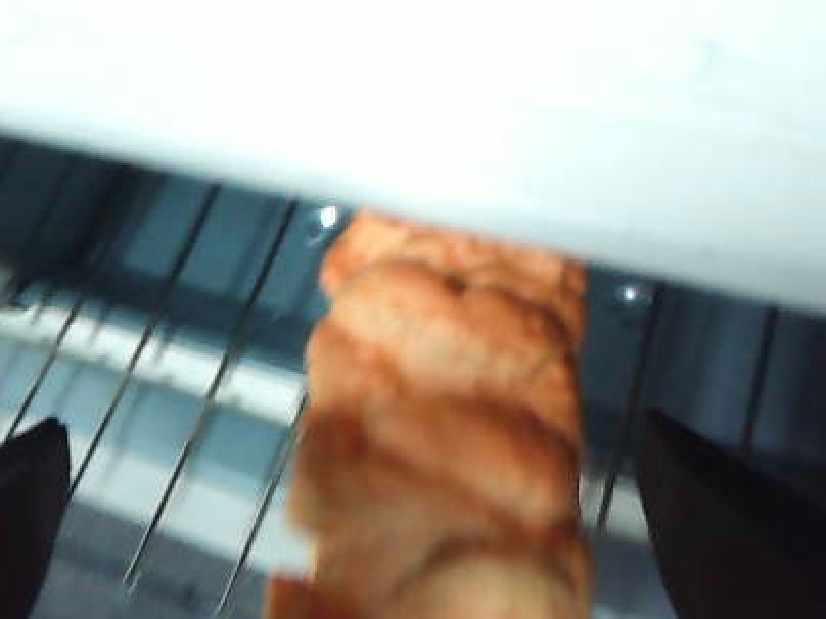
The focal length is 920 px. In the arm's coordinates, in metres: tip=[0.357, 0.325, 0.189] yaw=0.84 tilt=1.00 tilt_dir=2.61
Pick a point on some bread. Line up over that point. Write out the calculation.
Bread: at (440, 491)
Going straight down, the gripper lands at: (413, 513)
Offset right in the image ≈ 0.004 m
Offset up in the image ≈ 0.003 m
Image right, in the arm's axes = (cos(yaw), sin(yaw)) = (cos(0.84), sin(0.84)) = (0.667, 0.745)
Image up, in the arm's axes = (-sin(yaw), cos(yaw)) = (-0.745, 0.667)
Move = offset right × image right + offset up × image up = 0.004 × (0.667, 0.745) + 0.003 × (-0.745, 0.667) = (0.000, 0.005) m
Target = tip + move = (0.357, 0.325) + (0.000, 0.005) = (0.357, 0.330) m
Length of the move = √(0.000² + 0.005²) = 0.005 m
Lined up already (within 0.02 m)? 0.005 < 0.02, so yes
